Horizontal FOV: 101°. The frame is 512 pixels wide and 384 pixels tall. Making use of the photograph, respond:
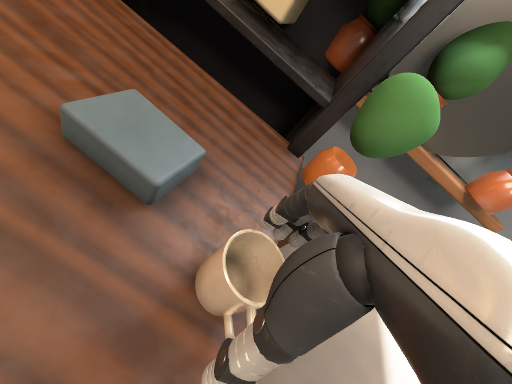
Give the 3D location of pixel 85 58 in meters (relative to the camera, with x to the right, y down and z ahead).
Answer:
(-0.326, -0.255, 0.403)

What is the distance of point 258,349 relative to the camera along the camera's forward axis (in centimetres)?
12.0

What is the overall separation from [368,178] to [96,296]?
1.35 meters

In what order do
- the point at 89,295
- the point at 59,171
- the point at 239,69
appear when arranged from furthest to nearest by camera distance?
the point at 239,69 > the point at 59,171 > the point at 89,295

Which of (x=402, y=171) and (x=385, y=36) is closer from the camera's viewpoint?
(x=385, y=36)

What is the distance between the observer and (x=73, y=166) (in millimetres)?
288

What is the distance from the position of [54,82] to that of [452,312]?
1.697ft

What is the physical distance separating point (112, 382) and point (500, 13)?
1164mm

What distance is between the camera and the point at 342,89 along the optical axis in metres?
0.51

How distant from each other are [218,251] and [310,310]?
0.571ft

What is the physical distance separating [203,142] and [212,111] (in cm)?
12.8

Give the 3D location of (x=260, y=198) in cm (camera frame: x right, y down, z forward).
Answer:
(1.0, 1.4, 46.0)

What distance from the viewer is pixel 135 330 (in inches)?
9.14

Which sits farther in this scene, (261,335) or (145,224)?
(145,224)

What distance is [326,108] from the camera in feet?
1.79

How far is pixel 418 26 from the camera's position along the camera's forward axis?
40.4cm

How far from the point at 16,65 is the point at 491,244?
1.793ft

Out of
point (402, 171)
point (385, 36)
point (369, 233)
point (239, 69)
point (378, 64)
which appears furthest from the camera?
point (402, 171)

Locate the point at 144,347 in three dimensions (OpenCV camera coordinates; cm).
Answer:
(-12.1, 16.9, 22.9)

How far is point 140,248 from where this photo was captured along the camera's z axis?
0.914 ft

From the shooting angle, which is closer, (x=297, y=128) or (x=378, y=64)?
(x=378, y=64)

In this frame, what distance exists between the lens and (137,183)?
288 mm

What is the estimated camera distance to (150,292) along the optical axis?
0.848ft
